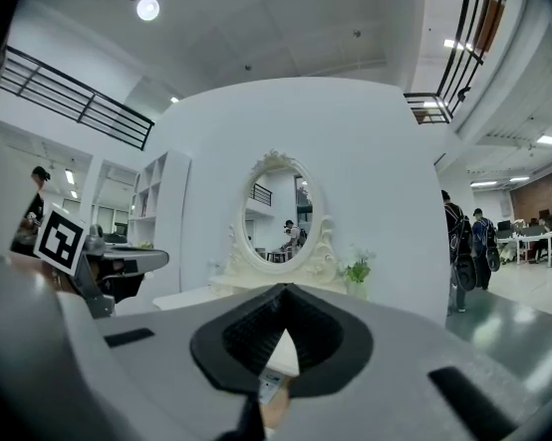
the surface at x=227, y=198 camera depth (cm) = 104.0
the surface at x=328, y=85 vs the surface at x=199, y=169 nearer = surface at x=328, y=85
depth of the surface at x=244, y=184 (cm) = 94.0
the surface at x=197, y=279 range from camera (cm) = 109.6
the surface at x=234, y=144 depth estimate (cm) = 106.9
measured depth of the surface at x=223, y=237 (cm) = 102.0
